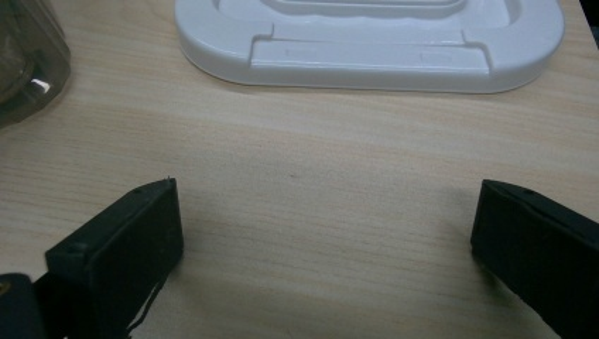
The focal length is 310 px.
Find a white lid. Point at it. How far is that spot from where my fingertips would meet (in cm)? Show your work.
Where the fingertips would meet: at (323, 187), depth ≈ 11.2 cm
White lid: at (368, 43), depth ≈ 12.5 cm
Ahead = object depth - fingertip depth = 12.5 - 11.2 = 1.3 cm
Right of the fingertips ≈ 1.9 cm
Down from the fingertips ≈ -5.8 cm
Distance = √(ahead² + right² + down²) = √(1.3² + 1.9² + (-5.8)²) = 6.2 cm
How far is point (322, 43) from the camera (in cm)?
12.5
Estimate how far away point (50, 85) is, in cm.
12.5
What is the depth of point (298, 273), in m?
0.09
